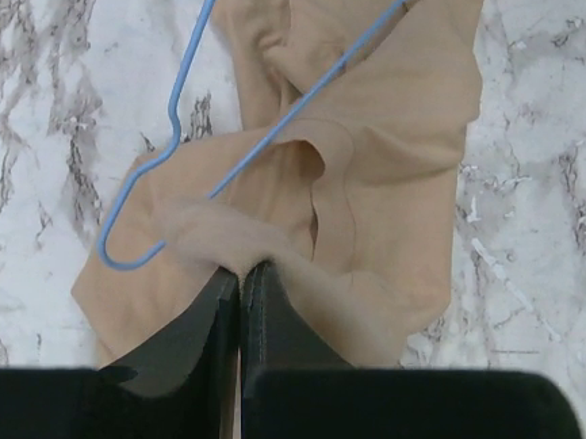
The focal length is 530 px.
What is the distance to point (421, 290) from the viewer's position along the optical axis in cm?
34.7

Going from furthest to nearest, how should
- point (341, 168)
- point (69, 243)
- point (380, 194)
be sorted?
point (69, 243)
point (380, 194)
point (341, 168)

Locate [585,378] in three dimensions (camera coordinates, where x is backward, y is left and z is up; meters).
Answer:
(-0.371, -0.200, -0.109)

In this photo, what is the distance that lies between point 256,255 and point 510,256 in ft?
0.950

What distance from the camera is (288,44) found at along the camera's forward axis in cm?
35.7

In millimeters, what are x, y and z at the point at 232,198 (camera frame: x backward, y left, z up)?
(-355, 41, 14)

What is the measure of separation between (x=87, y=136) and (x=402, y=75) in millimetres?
230

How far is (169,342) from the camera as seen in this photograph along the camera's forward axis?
0.288 feet

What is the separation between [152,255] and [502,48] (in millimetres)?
293

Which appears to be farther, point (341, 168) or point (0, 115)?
point (0, 115)

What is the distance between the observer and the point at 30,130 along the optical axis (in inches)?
15.26

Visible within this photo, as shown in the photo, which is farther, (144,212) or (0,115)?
(0,115)

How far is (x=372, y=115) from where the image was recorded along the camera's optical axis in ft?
1.081

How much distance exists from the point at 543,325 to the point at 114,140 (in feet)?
1.094

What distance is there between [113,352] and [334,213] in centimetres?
18.0

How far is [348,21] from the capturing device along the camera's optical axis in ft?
1.177

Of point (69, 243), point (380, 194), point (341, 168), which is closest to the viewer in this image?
point (341, 168)

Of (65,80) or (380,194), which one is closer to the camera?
(380,194)

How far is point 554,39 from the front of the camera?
1.292 ft

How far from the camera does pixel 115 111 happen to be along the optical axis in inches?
15.31

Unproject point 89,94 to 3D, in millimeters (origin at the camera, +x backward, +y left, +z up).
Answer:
(-390, 153, 94)

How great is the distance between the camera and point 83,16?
0.396 meters

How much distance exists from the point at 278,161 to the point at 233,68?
9.1 cm
